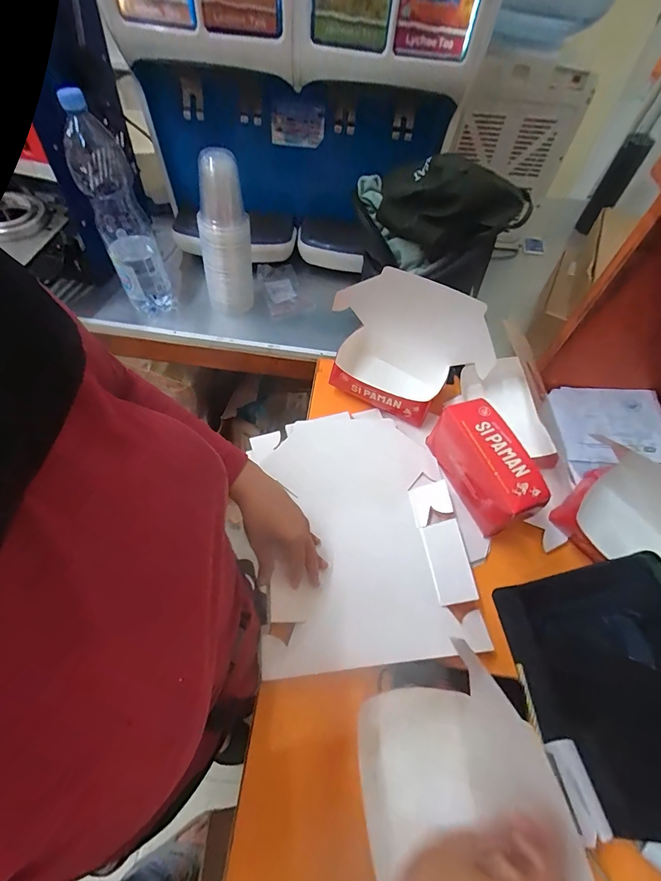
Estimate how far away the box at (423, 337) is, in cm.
66.0
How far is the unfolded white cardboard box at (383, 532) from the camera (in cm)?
57.6
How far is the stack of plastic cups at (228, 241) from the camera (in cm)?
72.4
